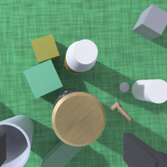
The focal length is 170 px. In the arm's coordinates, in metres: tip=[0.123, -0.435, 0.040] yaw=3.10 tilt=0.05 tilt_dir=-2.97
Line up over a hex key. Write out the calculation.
Hex key: pixel (120, 110)
Spot straight below the gripper: (63, 129)
Error right in the image ~ 0.112 m
Error up in the image ~ 0.004 m
Image right, in the arm's axes = (cos(yaw), sin(yaw)) = (cos(3.10), sin(3.10)) = (-0.999, 0.042)
Image up, in the arm's axes = (-sin(yaw), cos(yaw)) = (-0.042, -0.999)
Move = error right * image right + error up * image up = 0.112 * (-0.999, 0.042) + 0.004 * (-0.042, -0.999) = (-0.112, 0.001) m
New position = tip + move = (0.123, -0.435) + (-0.112, 0.001) = (0.011, -0.434) m
Length of the move = sqrt((-0.112)**2 + 0.001**2) = 0.112 m
Already lined up (within 0.02 m)? 0.112 >= 0.02, so no
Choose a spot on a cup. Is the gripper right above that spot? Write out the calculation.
Cup: pixel (13, 141)
Spot straight below the gripper: (63, 129)
Error right in the image ~ -0.083 m
Error up in the image ~ -0.047 m
Image right, in the arm's axes = (cos(yaw), sin(yaw)) = (cos(3.10), sin(3.10)) = (-0.999, 0.042)
Image up, in the arm's axes = (-sin(yaw), cos(yaw)) = (-0.042, -0.999)
Move = error right * image right + error up * image up = -0.083 * (-0.999, 0.042) + (-0.047) * (-0.042, -0.999) = (0.085, 0.043) m
New position = tip + move = (0.123, -0.435) + (0.085, 0.043) = (0.208, -0.392) m
Length of the move = sqrt(0.085**2 + 0.043**2) = 0.095 m
Lined up (within 0.02 m)? 0.095 >= 0.02, so no
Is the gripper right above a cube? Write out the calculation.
Cube: pixel (43, 79)
Spot straight below the gripper: (63, 129)
Error right in the image ~ -0.030 m
Error up in the image ~ 0.061 m
Image right, in the arm's axes = (cos(yaw), sin(yaw)) = (cos(3.10), sin(3.10)) = (-0.999, 0.042)
Image up, in the arm's axes = (-sin(yaw), cos(yaw)) = (-0.042, -0.999)
Move = error right * image right + error up * image up = -0.030 * (-0.999, 0.042) + 0.061 * (-0.042, -0.999) = (0.027, -0.062) m
New position = tip + move = (0.123, -0.435) + (0.027, -0.062) = (0.150, -0.497) m
Length of the move = sqrt(0.027**2 + (-0.062)**2) = 0.068 m
Lined up (within 0.02 m)? 0.068 >= 0.02, so no
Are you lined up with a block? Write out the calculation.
Block: pixel (58, 158)
Spot straight below the gripper: (63, 129)
Error right in the image ~ -0.005 m
Error up in the image ~ -0.075 m
Image right, in the arm's axes = (cos(yaw), sin(yaw)) = (cos(3.10), sin(3.10)) = (-0.999, 0.042)
Image up, in the arm's axes = (-sin(yaw), cos(yaw)) = (-0.042, -0.999)
Move = error right * image right + error up * image up = -0.005 * (-0.999, 0.042) + (-0.075) * (-0.042, -0.999) = (0.008, 0.075) m
New position = tip + move = (0.123, -0.435) + (0.008, 0.075) = (0.131, -0.360) m
Length of the move = sqrt(0.008**2 + 0.075**2) = 0.075 m
Lined up (within 0.02 m)? 0.075 >= 0.02, so no
